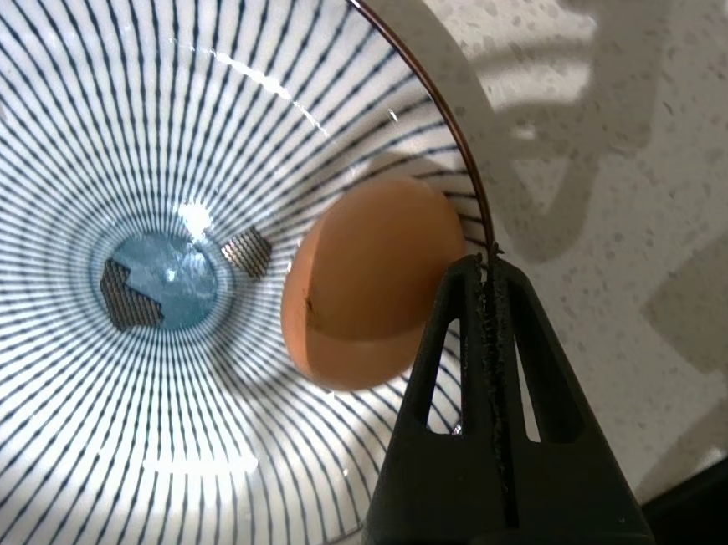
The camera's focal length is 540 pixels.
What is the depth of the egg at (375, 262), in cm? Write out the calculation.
True span: about 5.6 cm
Opposite edges: (316, 384), (416, 180)
Apparent span = sqrt((416 - 316)^2 + (384 - 180)^2) = 227 px
Depth = focal length * true span / apparent span = 540 * 5.6 / 227 = 13.3 cm
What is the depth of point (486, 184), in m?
0.162
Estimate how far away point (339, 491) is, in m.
0.176
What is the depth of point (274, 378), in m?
0.171
